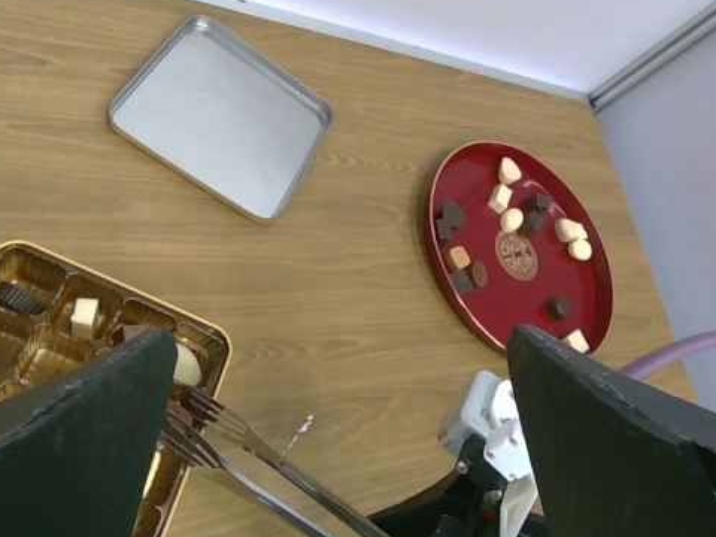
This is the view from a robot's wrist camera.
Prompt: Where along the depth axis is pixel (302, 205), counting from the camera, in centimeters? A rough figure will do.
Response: Roughly 60 cm.

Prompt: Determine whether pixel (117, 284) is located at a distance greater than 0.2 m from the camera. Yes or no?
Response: Yes.

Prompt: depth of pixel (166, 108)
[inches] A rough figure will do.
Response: Roughly 22 in.

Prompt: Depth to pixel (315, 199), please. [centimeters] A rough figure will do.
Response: Roughly 61 cm.

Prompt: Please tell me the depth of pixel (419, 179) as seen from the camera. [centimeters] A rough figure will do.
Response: Roughly 71 cm.

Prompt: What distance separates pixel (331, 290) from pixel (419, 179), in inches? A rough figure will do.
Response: Roughly 8 in.

